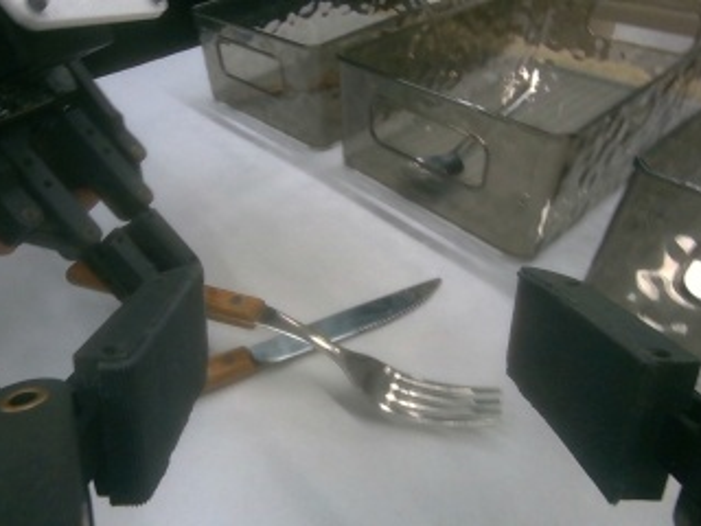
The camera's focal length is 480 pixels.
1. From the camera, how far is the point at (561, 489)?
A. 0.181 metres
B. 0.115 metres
A
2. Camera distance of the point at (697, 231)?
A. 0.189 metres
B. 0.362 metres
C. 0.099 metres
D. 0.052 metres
A
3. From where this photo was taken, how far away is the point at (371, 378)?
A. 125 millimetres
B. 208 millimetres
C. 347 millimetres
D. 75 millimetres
B
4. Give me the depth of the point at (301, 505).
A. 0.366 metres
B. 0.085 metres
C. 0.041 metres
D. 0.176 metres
D
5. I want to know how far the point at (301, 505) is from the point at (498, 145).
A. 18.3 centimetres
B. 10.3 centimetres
A
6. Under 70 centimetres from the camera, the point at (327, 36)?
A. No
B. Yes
B
